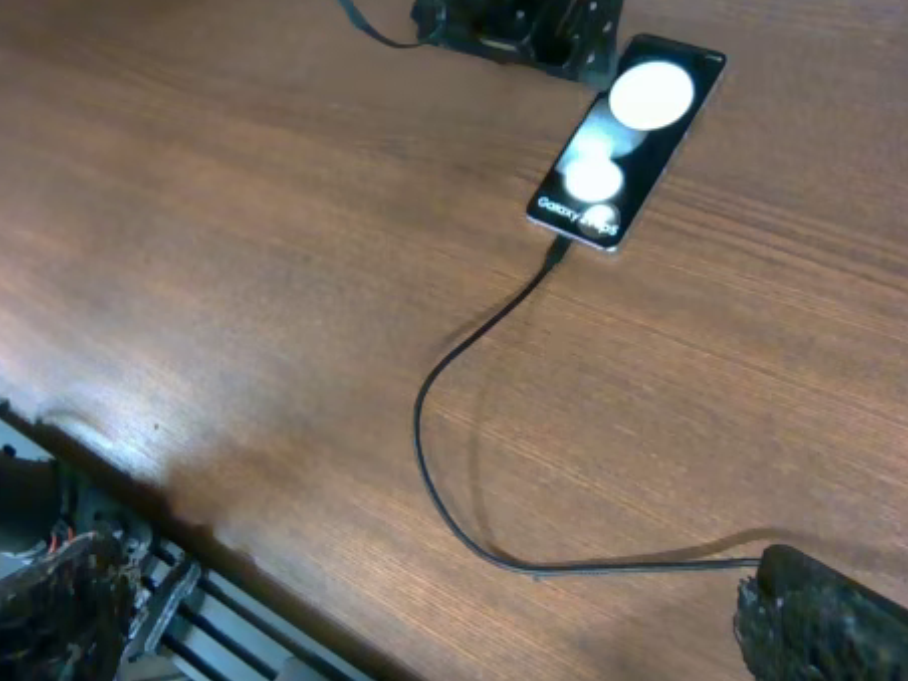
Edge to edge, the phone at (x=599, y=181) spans 69 millimetres.
